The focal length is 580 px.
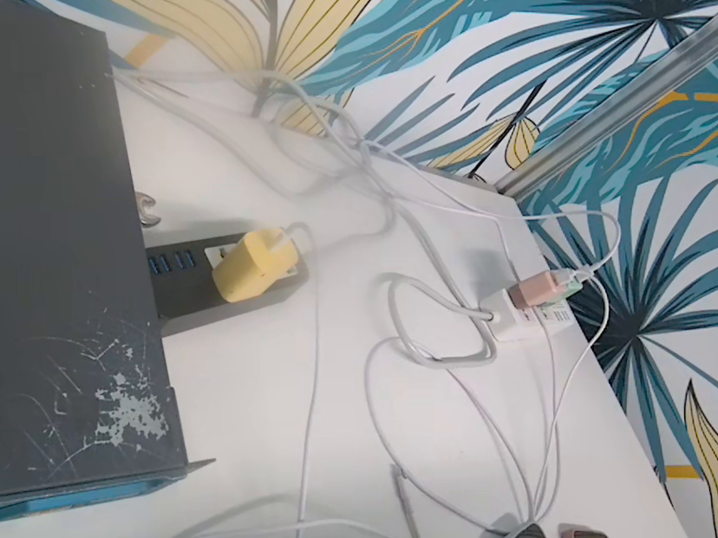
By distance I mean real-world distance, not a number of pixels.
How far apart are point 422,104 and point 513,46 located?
11.2cm

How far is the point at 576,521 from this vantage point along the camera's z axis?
2.083 feet

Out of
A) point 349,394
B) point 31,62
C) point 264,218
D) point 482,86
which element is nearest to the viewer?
point 31,62

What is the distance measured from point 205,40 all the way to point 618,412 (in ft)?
2.27

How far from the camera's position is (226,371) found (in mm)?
398

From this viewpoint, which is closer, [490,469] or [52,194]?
[52,194]

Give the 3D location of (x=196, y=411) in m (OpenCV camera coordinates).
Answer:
(-0.107, 0.088, 0.363)

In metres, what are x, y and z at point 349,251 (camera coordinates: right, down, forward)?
(-0.015, -0.014, 0.588)

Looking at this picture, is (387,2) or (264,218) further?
(387,2)

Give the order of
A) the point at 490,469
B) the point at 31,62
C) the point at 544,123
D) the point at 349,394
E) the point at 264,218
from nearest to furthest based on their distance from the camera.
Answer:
the point at 31,62 < the point at 349,394 < the point at 264,218 < the point at 490,469 < the point at 544,123

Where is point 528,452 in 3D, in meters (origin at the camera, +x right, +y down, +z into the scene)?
(0.165, 0.179, 0.635)

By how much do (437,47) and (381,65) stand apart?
64mm

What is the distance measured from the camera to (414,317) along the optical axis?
613 mm

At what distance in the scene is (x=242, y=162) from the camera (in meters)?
0.54

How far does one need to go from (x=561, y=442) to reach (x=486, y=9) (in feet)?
1.44

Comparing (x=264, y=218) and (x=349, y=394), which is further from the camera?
(x=264, y=218)

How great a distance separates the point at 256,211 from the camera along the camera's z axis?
51.3 cm

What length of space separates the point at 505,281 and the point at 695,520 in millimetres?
393

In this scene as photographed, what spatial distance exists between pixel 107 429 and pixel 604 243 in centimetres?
84.2

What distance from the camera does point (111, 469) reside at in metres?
0.26

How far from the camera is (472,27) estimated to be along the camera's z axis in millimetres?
674

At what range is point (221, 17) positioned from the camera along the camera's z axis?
503 mm

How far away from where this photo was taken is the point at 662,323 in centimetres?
90.2
